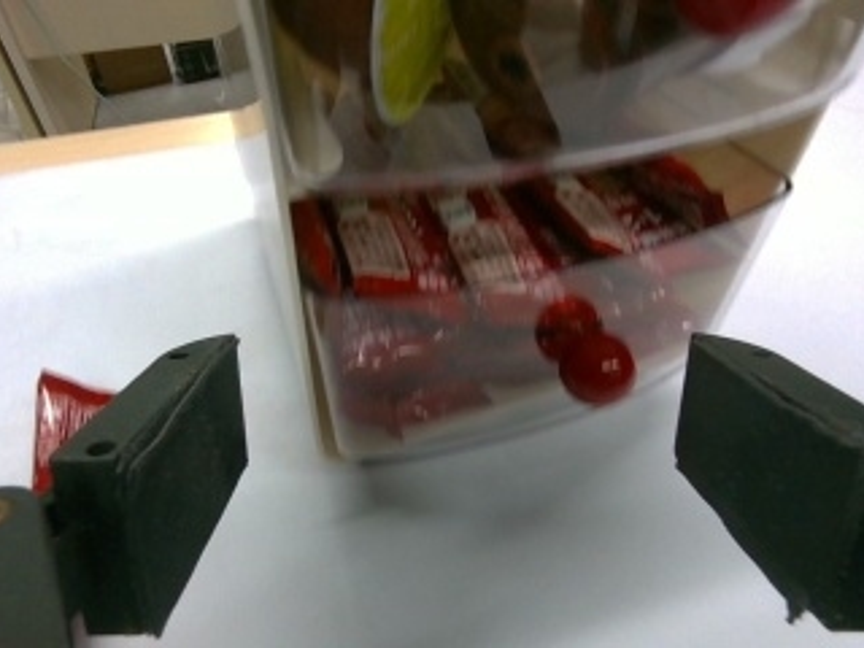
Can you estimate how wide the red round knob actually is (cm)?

1.6

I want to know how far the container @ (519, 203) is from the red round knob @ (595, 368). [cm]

5.0

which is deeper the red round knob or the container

container

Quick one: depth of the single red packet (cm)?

17.3

